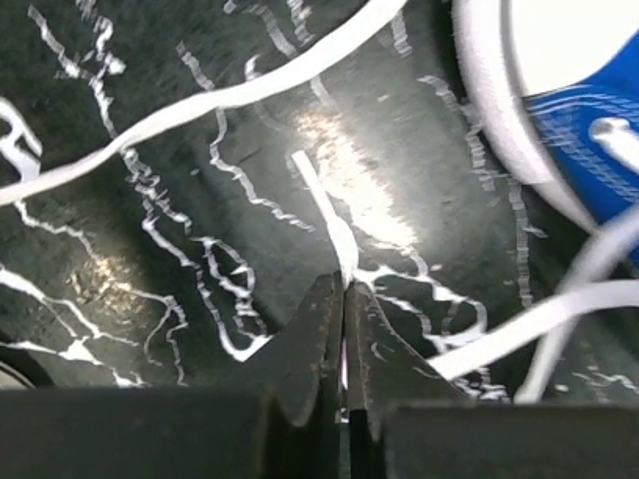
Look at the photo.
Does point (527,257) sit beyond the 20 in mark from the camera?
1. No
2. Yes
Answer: 1. No
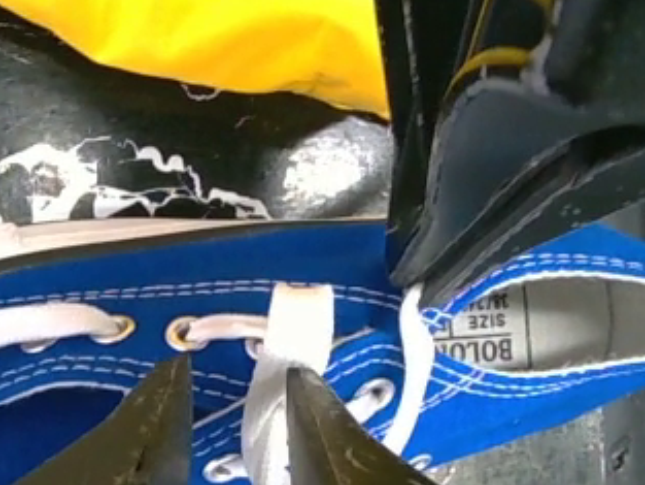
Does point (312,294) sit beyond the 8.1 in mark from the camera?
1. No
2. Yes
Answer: 1. No
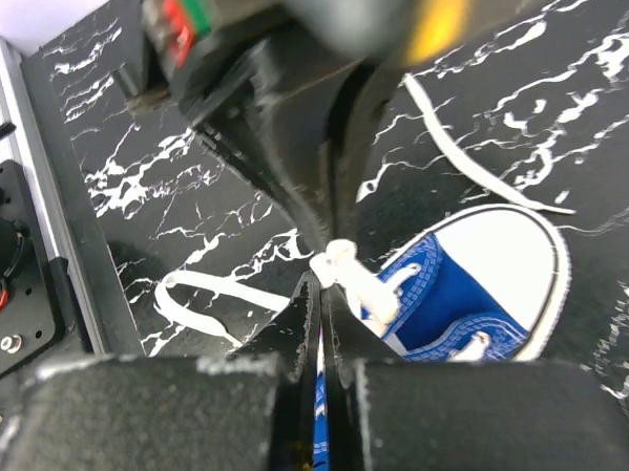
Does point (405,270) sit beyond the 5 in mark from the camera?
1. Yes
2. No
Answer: 1. Yes
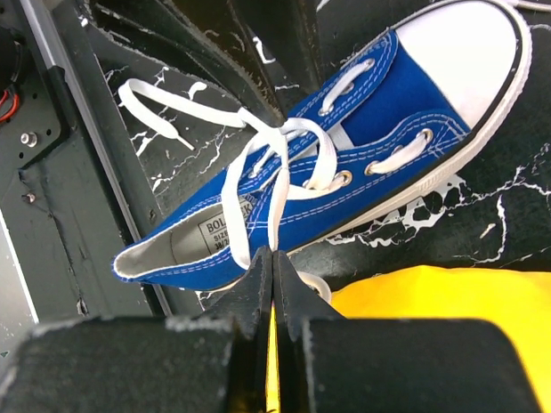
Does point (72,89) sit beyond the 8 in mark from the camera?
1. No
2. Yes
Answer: 2. Yes
